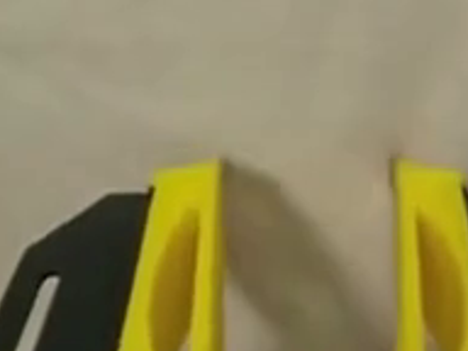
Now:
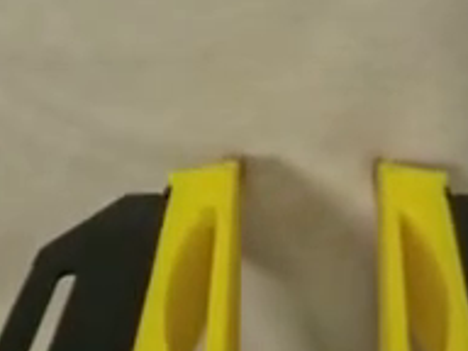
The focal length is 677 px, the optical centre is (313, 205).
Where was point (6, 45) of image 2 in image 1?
[44, 37]
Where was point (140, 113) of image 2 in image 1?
[169, 99]
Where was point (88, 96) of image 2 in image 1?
[120, 84]
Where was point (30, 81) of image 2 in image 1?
[64, 71]
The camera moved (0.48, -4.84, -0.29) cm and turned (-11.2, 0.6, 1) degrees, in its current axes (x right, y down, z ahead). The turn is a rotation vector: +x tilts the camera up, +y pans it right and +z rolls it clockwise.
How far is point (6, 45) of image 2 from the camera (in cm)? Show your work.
In image 1: (44, 37)
Lens distortion: too large to triangulate
Depth by eye ~ 21.9 cm
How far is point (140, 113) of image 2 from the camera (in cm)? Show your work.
In image 1: (169, 99)
Lens distortion: small
Without the rotation = (169, 99) rotated by (11.2, -0.6, -1) degrees = (151, -40)
Disparity in y = -40 - 113 = -153 px
Pixels from centre = -40 - 205 = -245 px
Depth = (focal length * move down - pixels from centre * move ahead) / disparity = (677 * (-4.84) - (-245) * (-0.29)) / (-153) = (-3276.68 - 71.05) / (-153) = -3347.73 / (-153) = 21.9 cm
